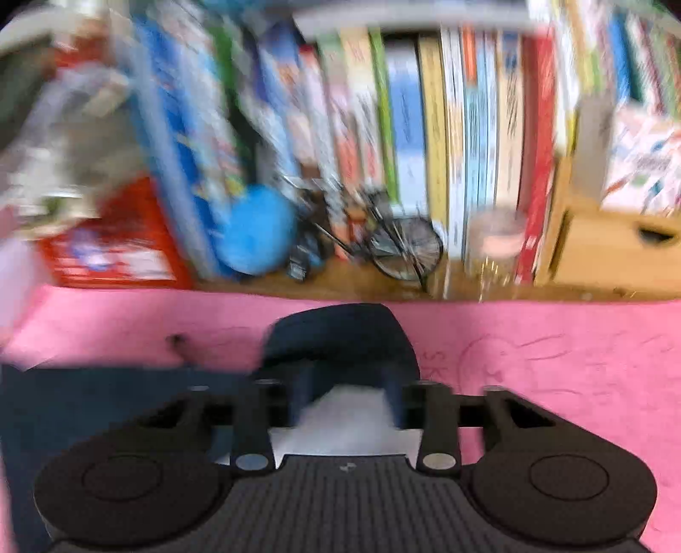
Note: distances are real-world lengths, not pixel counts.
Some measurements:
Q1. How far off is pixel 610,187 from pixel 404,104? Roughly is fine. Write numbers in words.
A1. nineteen centimetres

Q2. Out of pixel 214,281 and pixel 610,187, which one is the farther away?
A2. pixel 214,281

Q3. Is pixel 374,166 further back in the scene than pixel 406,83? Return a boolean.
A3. true

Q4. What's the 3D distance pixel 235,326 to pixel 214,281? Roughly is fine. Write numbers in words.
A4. eight centimetres

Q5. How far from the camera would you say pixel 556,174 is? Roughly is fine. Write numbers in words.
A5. twenty-one centimetres

